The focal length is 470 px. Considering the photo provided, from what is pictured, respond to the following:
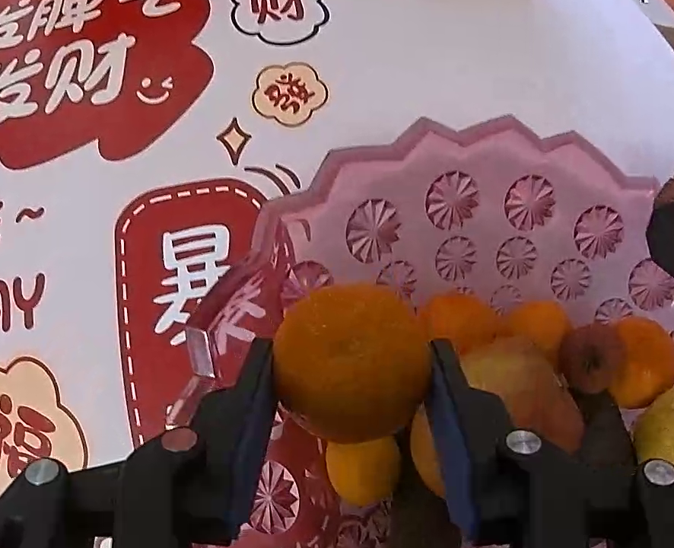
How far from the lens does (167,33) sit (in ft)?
0.987

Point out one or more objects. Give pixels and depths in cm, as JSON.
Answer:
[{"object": "pink tray", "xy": [500, 154], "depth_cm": 20.7}, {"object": "orange", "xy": [351, 363], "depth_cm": 10.0}, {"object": "apple", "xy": [522, 382], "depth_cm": 14.4}]

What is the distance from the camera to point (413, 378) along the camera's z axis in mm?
103

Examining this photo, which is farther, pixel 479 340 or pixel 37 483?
pixel 479 340

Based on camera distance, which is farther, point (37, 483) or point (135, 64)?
point (135, 64)

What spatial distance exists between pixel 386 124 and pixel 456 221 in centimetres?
9.7

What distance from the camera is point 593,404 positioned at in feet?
0.589

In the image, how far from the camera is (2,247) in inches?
9.05

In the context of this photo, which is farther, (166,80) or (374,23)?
(374,23)

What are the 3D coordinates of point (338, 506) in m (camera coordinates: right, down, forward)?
(0.001, 0.101, 0.185)

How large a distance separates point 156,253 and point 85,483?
18.6 cm

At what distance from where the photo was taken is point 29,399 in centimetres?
20.2

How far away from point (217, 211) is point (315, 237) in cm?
8.7

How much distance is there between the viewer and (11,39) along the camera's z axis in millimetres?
293

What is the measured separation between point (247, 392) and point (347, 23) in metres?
0.309

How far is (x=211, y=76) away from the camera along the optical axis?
28.6 centimetres

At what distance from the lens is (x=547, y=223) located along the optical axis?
221mm

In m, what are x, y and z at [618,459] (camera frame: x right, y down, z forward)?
(0.117, 0.081, 0.161)
